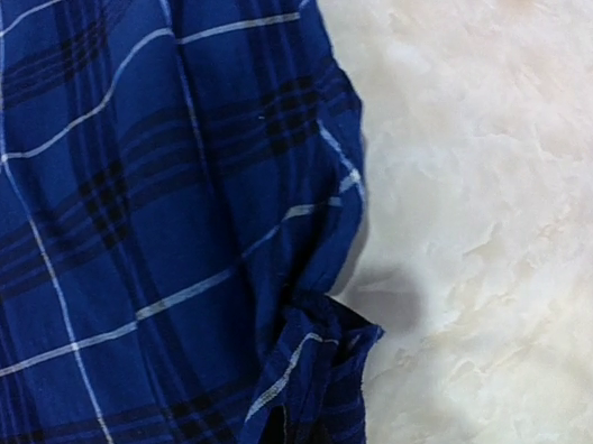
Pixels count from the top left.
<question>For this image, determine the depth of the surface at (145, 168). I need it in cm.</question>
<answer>14</answer>
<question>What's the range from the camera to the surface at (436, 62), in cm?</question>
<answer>19</answer>
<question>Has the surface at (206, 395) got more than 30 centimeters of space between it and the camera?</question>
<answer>No.</answer>
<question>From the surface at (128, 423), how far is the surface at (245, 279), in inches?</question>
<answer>4</answer>
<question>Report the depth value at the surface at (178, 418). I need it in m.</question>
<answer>0.14</answer>
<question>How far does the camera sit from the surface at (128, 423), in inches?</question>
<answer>6</answer>
